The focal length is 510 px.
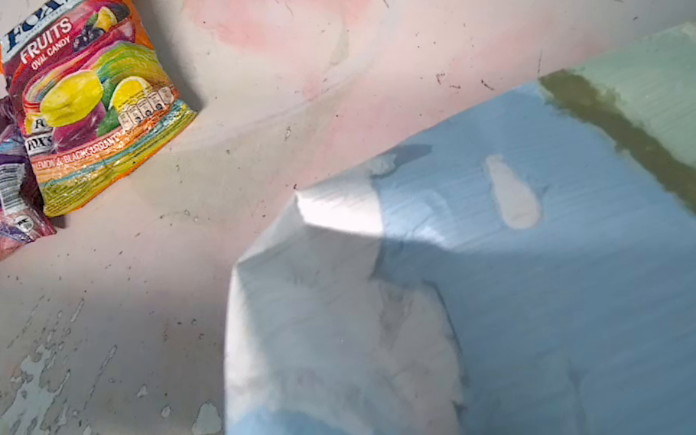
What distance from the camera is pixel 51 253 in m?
0.43

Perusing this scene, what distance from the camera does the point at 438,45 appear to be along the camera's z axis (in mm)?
317

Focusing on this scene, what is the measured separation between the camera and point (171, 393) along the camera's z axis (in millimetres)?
355

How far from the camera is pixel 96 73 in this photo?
369 mm

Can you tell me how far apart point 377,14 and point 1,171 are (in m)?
0.28

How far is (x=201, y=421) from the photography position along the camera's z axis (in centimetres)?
34.1

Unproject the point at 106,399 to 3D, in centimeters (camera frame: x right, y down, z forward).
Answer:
(-15.4, 11.1, 37.7)

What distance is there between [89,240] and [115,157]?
0.07 meters

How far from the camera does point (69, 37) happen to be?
0.38 metres

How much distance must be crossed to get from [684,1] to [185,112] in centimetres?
32.0

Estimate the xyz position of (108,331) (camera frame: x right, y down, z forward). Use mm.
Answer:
(-158, 71, 388)

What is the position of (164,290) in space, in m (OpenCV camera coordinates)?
(-0.118, 0.045, 0.374)

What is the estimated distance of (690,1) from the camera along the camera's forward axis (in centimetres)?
25.4

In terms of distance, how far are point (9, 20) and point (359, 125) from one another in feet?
1.20

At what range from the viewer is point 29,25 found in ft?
1.30

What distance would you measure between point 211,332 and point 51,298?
14.4 centimetres

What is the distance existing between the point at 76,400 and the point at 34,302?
0.270 feet

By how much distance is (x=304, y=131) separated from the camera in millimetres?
349
